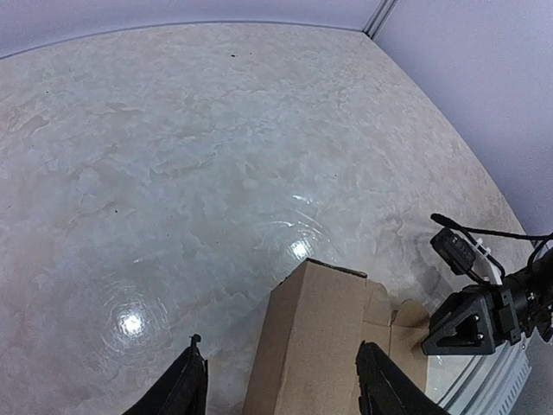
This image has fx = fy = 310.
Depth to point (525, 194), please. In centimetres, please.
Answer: 55.2 centimetres.
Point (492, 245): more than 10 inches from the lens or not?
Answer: Yes
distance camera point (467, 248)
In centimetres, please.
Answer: Its depth is about 28.1 centimetres.
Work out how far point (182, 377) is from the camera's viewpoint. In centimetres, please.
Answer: Looks like 7.2 centimetres.
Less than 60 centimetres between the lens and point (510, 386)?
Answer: Yes
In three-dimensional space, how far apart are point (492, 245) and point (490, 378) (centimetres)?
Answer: Straight line: 23.8 centimetres.
